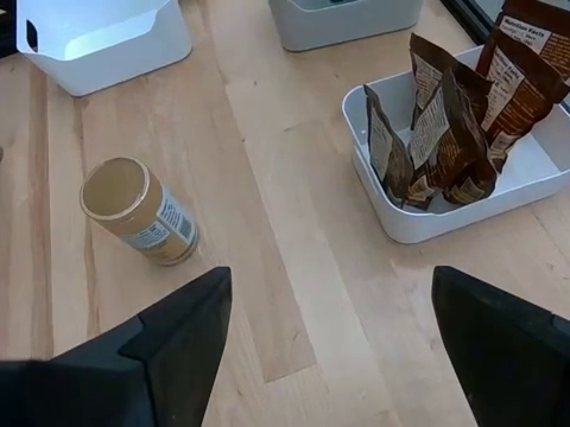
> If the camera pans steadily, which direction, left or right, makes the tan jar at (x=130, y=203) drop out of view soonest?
Right
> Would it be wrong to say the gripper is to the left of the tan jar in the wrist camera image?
Yes
